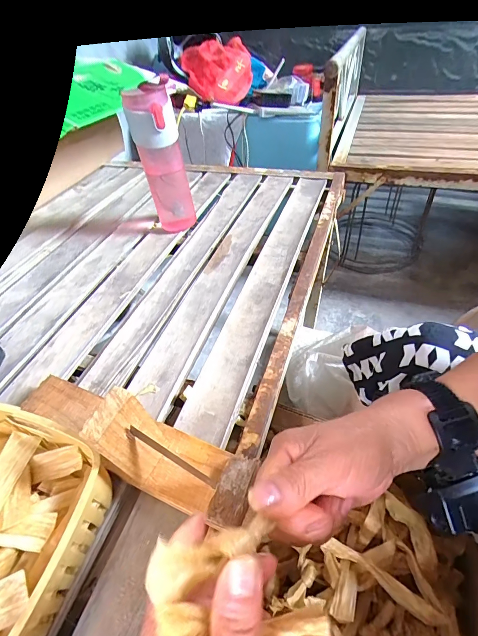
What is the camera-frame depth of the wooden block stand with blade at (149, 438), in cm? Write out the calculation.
Edge pixels: (33, 391), (247, 505)
True span parallel to the image plane ~ 21.6 cm
Span in pixels = sqrt((247 - 33)**2 + (505 - 391)**2) = 242 px
Focal length ~ 350 px
Depth = focal length * true span / span in pixels = 350 * 21.6 / 242 = 31.2 cm
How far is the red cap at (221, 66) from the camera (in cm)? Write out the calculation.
Edge pixels: (181, 68), (251, 68)
True span parallel to the image plane ~ 23.3 cm
Span in pixels = 251 - 181 = 70 px
Depth = focal length * true span / span in pixels = 350 * 23.3 / 70 = 116.5 cm
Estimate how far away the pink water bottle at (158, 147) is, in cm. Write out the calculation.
Edge pixels: (142, 83), (175, 232)
True span parallel to the image plane ~ 25.2 cm
Span in pixels = sqrt((175 - 142)**2 + (232 - 83)**2) = 153 px
Depth = focal length * true span / span in pixels = 350 * 25.2 / 153 = 57.6 cm
